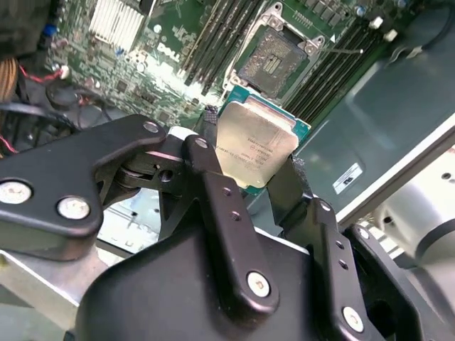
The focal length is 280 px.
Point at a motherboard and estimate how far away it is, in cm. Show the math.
Pixel: (165, 60)
Edge pixels: (47, 63), (370, 63)
Apparent span = 370 - 47 = 323 px
Real span ≈ 35.7 cm
Distance = focal length * real span / apparent span = 280 * 35.7 / 323 = 30.9 cm
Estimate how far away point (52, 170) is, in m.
0.07
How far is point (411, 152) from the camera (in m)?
0.19
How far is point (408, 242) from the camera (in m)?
0.36
